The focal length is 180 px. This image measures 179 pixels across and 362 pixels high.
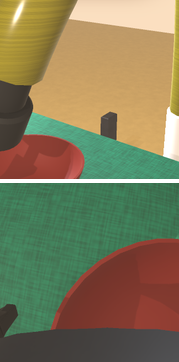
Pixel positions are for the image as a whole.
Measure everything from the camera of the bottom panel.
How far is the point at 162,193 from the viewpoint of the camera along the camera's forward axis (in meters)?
0.18

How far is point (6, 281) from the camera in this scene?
17.6 cm

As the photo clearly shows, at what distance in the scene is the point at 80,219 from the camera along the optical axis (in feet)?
0.58

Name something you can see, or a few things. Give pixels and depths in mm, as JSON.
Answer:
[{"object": "bowl", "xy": [154, 289], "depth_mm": 166}]

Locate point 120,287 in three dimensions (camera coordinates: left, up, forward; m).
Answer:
(-0.027, -0.013, 0.157)

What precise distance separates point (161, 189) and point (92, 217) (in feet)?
0.28

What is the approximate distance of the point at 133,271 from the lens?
5.90 inches

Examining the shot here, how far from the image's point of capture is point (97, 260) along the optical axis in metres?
0.17

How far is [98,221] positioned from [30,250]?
75 mm

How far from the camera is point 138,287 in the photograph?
0.16 metres

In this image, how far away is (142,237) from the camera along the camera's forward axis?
17.5cm

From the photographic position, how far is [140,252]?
131mm

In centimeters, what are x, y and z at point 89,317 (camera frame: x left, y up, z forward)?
(0.0, -3.9, 15.4)
